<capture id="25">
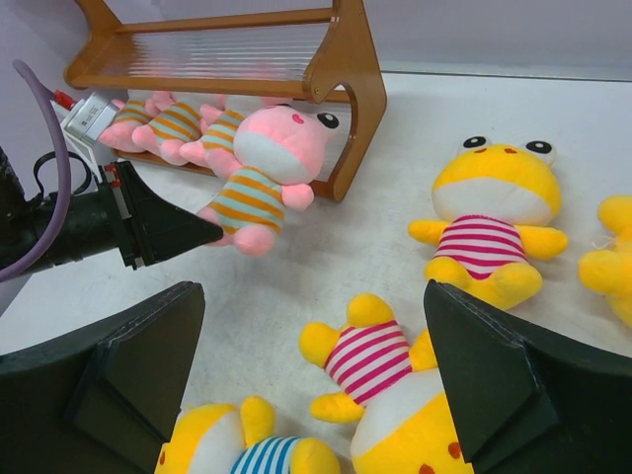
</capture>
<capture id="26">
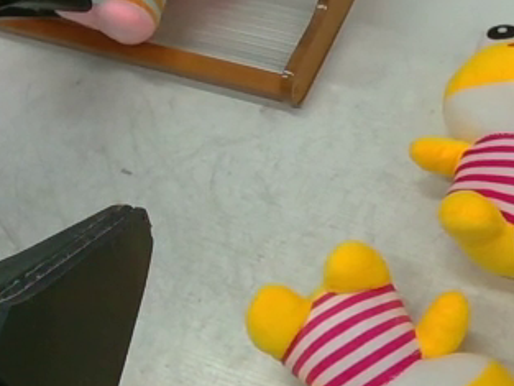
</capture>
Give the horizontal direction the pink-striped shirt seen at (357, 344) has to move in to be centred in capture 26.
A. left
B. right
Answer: A
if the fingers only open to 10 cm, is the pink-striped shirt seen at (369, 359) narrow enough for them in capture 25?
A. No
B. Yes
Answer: B
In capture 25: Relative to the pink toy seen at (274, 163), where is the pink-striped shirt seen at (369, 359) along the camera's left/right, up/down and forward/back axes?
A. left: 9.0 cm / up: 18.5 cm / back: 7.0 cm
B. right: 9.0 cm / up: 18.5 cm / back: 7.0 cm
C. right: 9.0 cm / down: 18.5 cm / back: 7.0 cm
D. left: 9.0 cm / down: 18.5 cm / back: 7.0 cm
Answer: C
